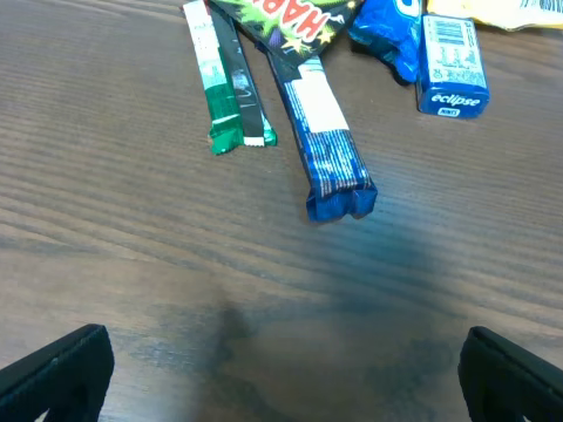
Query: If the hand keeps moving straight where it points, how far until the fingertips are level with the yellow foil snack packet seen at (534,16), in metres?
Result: 0.241
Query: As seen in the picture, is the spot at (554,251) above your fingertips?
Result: yes
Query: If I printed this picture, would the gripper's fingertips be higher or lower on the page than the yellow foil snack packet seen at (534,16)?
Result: lower
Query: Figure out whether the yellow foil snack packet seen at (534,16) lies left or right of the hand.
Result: right
